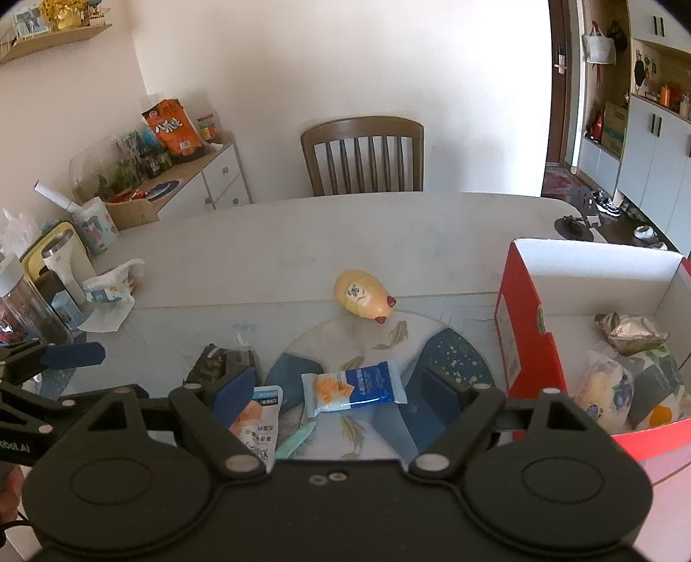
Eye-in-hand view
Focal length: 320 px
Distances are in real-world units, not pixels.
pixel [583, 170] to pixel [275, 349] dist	320.8 cm.
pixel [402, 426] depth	27.9 cm.
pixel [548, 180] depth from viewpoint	221.4 cm.
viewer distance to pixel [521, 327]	25.8 cm.
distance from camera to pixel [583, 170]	217.0 cm.
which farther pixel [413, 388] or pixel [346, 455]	Pixel [413, 388].
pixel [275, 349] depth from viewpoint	37.1 cm.
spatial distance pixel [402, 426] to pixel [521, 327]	14.3 cm.
